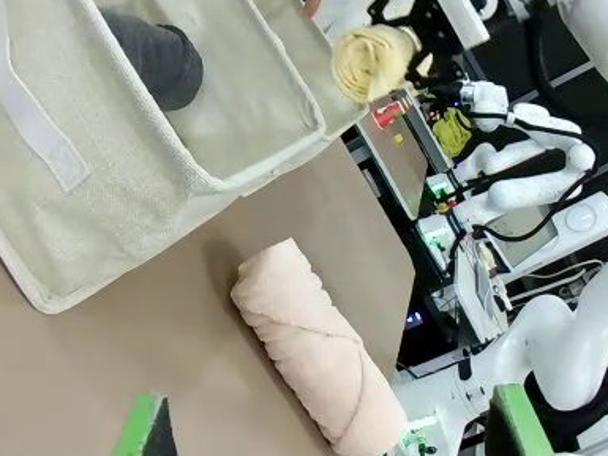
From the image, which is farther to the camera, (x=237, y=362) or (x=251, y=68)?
(x=251, y=68)

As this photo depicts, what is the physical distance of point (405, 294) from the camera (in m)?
0.991

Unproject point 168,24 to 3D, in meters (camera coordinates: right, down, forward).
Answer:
(-0.124, -0.185, 0.491)

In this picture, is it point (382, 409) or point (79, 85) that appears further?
point (382, 409)

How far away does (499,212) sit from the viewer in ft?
6.696

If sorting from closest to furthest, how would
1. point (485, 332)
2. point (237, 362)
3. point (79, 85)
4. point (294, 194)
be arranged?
point (79, 85), point (237, 362), point (294, 194), point (485, 332)

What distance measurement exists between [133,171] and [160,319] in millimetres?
162

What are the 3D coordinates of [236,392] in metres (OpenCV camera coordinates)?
(-0.054, 0.129, 0.436)

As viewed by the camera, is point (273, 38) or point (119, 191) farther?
point (273, 38)

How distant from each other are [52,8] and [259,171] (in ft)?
0.474

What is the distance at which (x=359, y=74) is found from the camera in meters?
0.583

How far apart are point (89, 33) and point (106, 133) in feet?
0.162

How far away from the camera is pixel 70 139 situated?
270 millimetres

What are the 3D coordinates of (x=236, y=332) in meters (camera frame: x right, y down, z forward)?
(-0.058, 0.088, 0.478)

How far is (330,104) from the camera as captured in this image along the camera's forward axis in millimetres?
824

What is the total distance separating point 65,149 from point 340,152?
2.720 ft

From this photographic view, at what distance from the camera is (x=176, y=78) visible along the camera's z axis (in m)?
0.453

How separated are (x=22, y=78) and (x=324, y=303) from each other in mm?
319

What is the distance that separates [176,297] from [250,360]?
3.58 inches

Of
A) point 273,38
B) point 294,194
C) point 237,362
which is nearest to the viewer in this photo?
point 237,362

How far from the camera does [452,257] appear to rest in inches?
86.89

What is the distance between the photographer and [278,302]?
47.4 centimetres

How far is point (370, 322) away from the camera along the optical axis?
0.773 m
